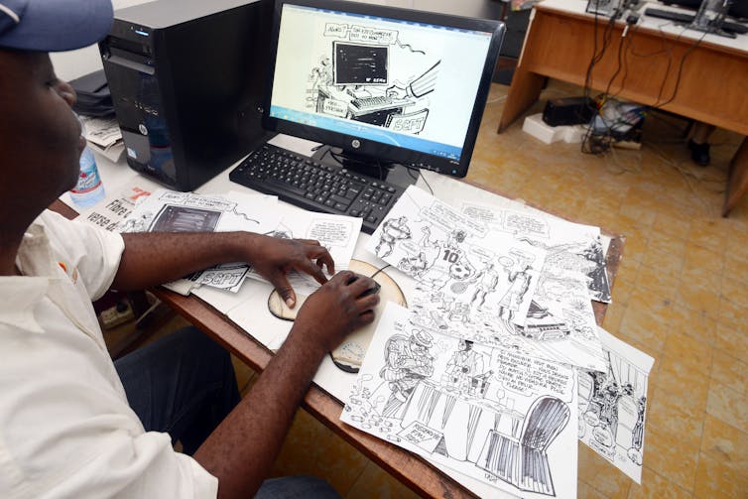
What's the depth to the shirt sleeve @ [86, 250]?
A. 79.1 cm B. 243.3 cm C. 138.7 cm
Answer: A.
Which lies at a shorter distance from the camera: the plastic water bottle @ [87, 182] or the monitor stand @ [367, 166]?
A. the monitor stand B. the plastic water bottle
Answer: B.
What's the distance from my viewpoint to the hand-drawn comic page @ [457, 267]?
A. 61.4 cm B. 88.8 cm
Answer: B.
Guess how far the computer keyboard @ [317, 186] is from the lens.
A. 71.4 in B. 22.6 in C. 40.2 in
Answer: C.
